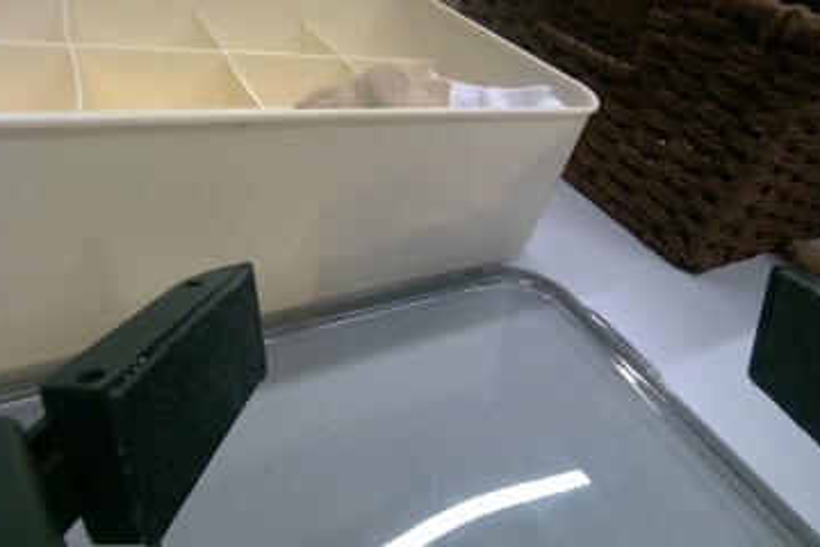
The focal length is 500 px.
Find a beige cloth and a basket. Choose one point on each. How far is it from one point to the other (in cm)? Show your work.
Beige cloth: at (383, 87), depth ≈ 16.6 cm
Basket: at (759, 142), depth ≈ 21.2 cm
Gap in the image plane ≈ 15.6 cm
Depth gap = 21.2 - 16.6 = 4.6 cm
Straight-line distance = √(gap in the image plane² + depth gap²) = √(15.6² + 4.6²) = 16.3 cm
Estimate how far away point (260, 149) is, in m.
0.126
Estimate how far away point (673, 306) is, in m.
0.231
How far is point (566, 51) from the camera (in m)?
0.294
